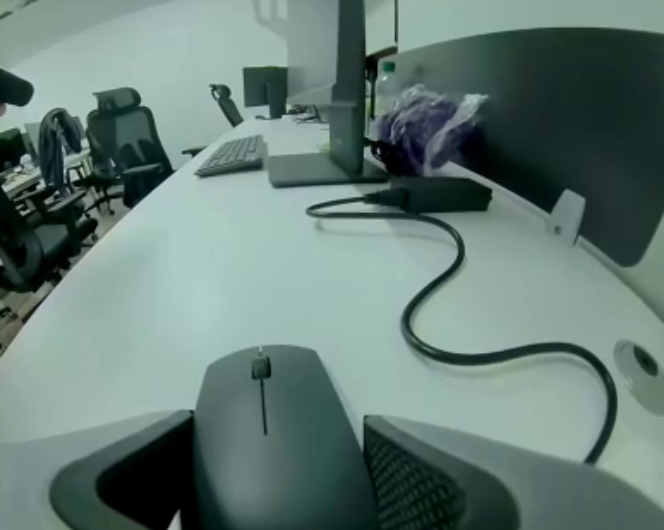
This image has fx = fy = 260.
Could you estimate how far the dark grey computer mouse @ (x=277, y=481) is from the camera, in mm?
approximately 59 mm
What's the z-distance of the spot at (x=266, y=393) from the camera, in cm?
approximately 9.0 cm
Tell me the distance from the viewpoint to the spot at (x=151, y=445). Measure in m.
approximately 0.050 m
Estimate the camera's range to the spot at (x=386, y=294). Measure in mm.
approximately 183 mm
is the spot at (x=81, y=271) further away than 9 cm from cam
yes
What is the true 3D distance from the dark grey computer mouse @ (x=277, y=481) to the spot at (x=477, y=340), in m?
approximately 0.140 m
